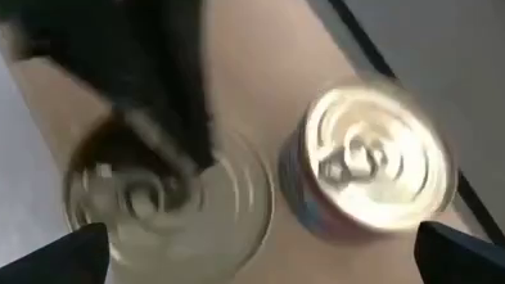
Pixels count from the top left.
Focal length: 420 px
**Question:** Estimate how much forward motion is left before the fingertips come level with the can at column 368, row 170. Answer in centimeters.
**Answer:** 9.8 cm

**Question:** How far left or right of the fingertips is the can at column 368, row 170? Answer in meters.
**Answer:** right: 0.055 m

